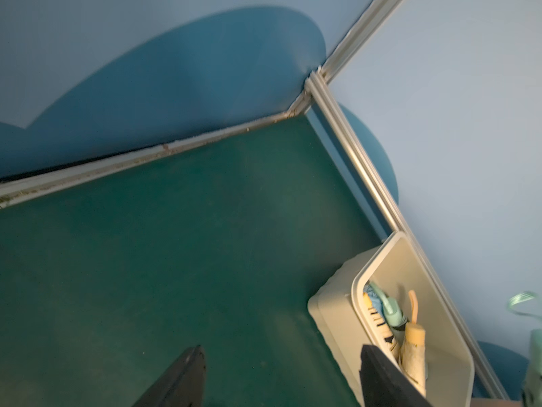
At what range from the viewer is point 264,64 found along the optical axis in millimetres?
394

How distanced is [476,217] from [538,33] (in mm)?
301

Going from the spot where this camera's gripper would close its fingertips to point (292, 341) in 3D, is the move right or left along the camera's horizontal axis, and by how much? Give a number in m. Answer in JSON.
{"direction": "right", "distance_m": 0.031}

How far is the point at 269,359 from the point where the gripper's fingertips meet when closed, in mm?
299

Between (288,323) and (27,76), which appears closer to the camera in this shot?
(27,76)

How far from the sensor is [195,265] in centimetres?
33.4

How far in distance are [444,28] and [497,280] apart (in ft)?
1.652

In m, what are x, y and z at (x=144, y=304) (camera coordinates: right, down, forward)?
(-0.157, 0.119, 0.288)

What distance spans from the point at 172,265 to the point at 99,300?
84 millimetres

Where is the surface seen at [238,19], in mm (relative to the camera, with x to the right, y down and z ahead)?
(-39, -209, 291)

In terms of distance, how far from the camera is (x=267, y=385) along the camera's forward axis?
0.324 meters

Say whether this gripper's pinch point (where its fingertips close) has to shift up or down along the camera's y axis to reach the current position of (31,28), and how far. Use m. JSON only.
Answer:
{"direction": "up", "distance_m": 0.184}

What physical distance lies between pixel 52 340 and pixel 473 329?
839mm

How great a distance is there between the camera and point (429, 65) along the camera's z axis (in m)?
0.425

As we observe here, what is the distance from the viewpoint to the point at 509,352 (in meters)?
0.514

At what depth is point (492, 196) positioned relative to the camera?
43.4cm

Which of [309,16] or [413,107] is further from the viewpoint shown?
[413,107]

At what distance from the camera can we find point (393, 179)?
0.547 m

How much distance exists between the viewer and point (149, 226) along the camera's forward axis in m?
0.323

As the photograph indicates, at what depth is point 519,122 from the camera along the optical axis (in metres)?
0.372

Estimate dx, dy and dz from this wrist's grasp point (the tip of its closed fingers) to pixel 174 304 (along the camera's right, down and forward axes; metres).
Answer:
(-0.133, 0.071, 0.211)

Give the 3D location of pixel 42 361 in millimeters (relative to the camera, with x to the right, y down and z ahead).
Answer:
(-227, 147, 231)

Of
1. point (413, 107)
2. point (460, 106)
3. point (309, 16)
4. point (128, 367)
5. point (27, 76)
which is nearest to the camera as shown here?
point (27, 76)

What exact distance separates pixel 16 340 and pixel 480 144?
713mm

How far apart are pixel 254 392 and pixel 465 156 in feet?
1.798

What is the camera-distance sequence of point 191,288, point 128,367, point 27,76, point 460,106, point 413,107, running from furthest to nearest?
point 413,107 > point 460,106 > point 191,288 > point 128,367 > point 27,76

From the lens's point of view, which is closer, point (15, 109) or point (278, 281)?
point (15, 109)
